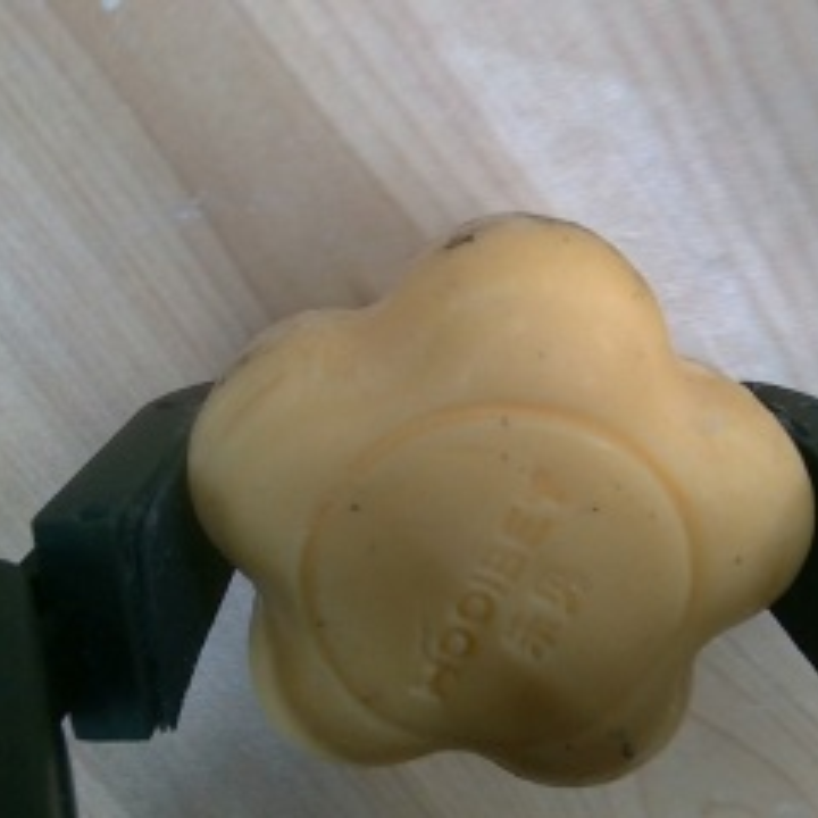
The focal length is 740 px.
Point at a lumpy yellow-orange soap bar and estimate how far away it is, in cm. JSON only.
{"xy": [506, 502], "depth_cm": 6.1}
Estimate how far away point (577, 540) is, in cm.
6.2
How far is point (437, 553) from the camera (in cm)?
6.3
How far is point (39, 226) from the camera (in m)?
0.101
